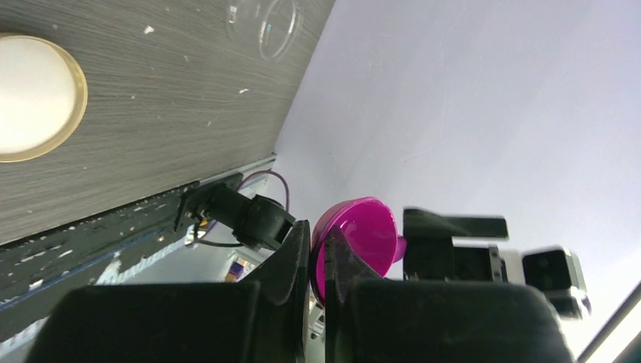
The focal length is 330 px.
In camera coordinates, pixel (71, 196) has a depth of 11.6 in.
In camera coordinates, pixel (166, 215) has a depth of 18.6 in.
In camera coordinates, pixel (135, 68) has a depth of 11.6 in.
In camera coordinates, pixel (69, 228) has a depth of 12.2 in.
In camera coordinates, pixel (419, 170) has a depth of 31.7 in.
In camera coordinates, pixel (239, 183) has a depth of 26.9 in.
